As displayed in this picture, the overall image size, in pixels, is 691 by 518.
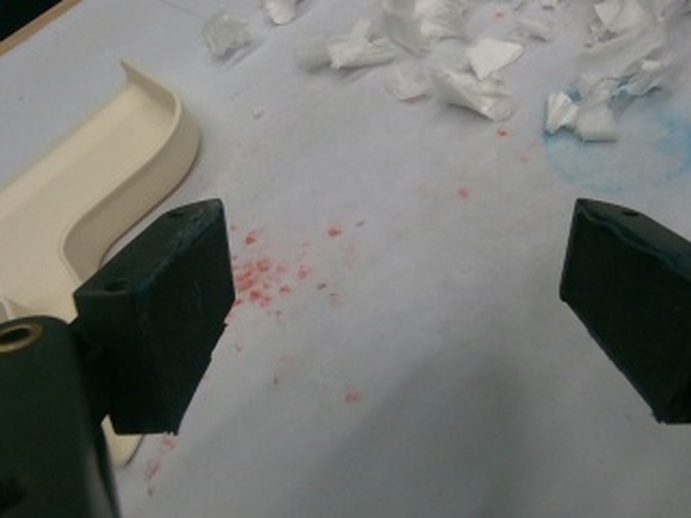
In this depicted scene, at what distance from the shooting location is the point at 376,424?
0.122m

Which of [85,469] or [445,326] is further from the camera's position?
[445,326]

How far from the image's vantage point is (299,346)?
141 millimetres

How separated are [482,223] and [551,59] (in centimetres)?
7.9

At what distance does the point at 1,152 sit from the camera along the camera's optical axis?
267 mm

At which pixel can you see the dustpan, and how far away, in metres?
(33, 247), 0.208 metres

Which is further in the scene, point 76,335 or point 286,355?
point 286,355

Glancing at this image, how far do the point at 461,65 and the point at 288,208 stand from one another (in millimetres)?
92

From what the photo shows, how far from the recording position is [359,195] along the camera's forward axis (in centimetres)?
16.7

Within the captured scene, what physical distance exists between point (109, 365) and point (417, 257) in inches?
3.77

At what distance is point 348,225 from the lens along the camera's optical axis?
0.160 m

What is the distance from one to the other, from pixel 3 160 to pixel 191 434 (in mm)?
215

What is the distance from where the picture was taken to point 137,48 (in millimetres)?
289

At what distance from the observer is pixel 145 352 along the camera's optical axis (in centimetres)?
6.9

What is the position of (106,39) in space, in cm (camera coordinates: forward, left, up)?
(30.9, 15.4, 14.2)

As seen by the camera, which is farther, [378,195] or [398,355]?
[378,195]

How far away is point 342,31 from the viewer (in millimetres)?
228

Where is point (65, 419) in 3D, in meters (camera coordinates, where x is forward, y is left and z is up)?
(0.053, 0.031, -0.018)
